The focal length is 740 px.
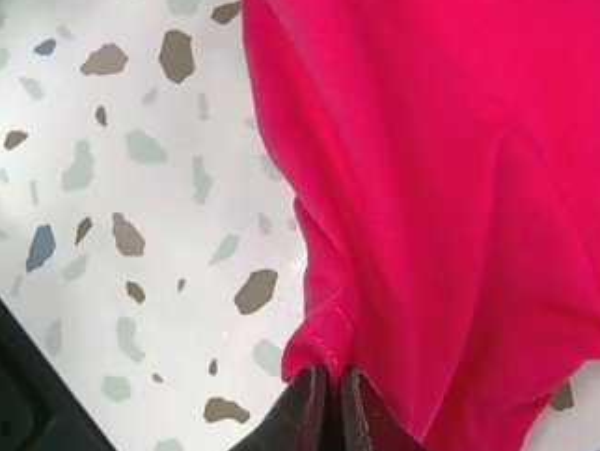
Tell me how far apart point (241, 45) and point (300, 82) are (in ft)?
0.192

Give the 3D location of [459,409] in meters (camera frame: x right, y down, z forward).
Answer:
(0.048, 0.056, 0.217)

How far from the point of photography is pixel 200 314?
0.923 feet

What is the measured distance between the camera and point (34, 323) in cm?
31.2

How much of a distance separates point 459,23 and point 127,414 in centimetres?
19.2

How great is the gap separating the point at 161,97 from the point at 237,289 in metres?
0.082

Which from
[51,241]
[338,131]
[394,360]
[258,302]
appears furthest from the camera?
[51,241]

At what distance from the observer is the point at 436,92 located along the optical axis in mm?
241

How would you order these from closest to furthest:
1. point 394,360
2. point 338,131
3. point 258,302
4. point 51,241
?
point 394,360, point 338,131, point 258,302, point 51,241

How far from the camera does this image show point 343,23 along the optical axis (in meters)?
0.236

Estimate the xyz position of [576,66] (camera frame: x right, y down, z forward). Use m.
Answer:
(0.088, -0.050, 0.233)

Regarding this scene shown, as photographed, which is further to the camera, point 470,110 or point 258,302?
point 258,302

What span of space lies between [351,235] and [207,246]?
8.8 centimetres

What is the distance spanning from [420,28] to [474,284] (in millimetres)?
88

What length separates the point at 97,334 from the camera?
29.9cm

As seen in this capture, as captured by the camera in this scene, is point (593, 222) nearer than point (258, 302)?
Yes

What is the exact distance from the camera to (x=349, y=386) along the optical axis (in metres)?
0.137

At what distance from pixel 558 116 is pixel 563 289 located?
2.19 inches

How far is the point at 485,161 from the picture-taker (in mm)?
231

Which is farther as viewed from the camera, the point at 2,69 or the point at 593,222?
the point at 2,69

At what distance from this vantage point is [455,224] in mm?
226

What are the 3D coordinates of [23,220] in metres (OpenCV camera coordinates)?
(-0.117, -0.001, 0.319)

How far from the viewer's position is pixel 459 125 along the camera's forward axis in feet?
0.774
